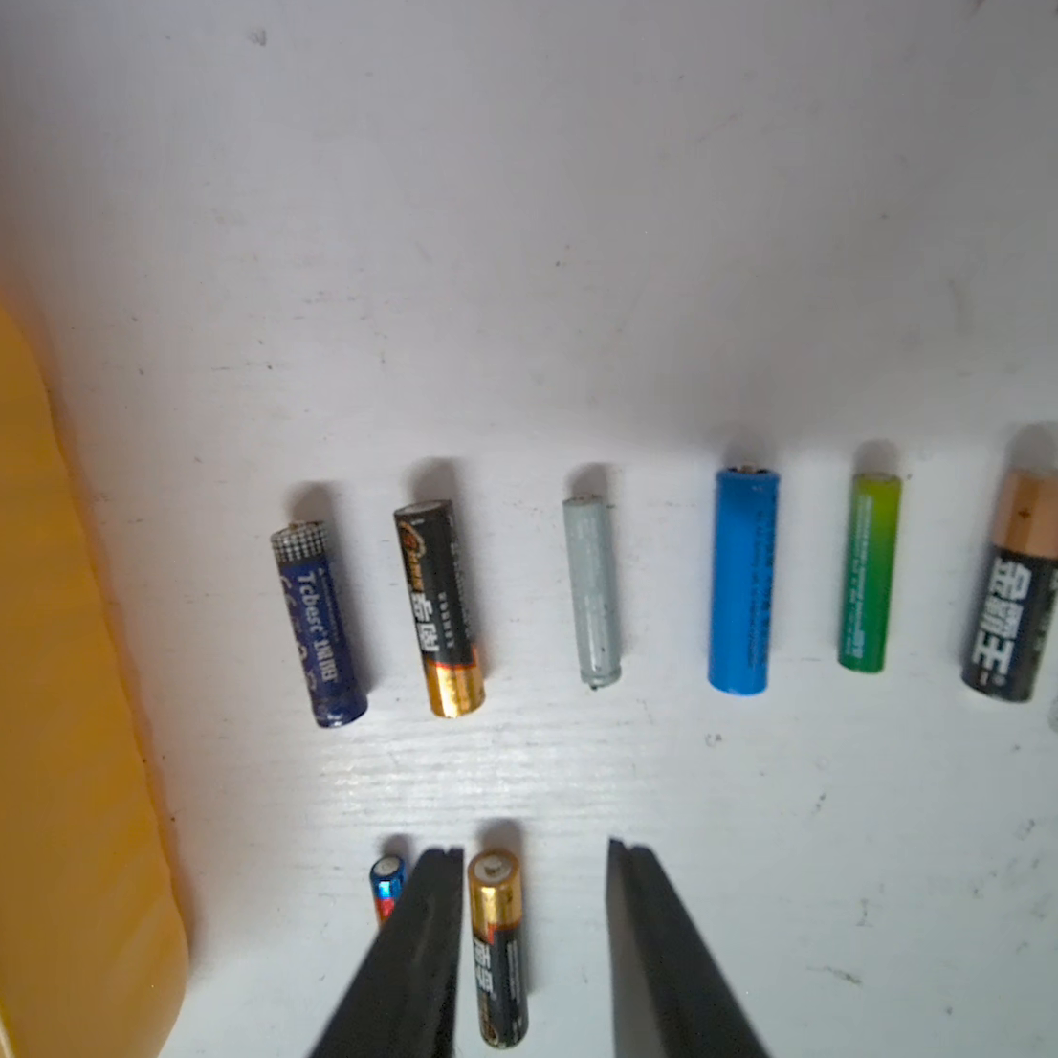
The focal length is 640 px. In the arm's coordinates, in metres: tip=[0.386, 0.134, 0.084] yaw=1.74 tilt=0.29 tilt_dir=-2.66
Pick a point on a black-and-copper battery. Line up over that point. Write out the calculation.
Black-and-copper battery: at (427, 520)
Going straight down, the gripper lands at: (554, 671)
Gap right in the picture: about -0.029 m
Gap up in the picture: about 0.038 m
Picture right, in the arm's axes = (cos(yaw), sin(yaw)) = (cos(1.74), sin(1.74)) = (-0.168, 0.986)
Picture up, in the arm's axes = (-sin(yaw), cos(yaw)) = (-0.986, -0.168)
Move = gap right * picture right + gap up * picture up = -0.029 * (-0.168, 0.986) + 0.038 * (-0.986, -0.168) = (-0.033, -0.035) m
Goal = tip + move = (0.386, 0.134) + (-0.033, -0.035) = (0.353, 0.099) m
Length of the move = sqrt((-0.033)^2 + (-0.035)^2) = 0.048 m
Lined up before the move (within 0.02 m)? 0.048 >= 0.02, so no
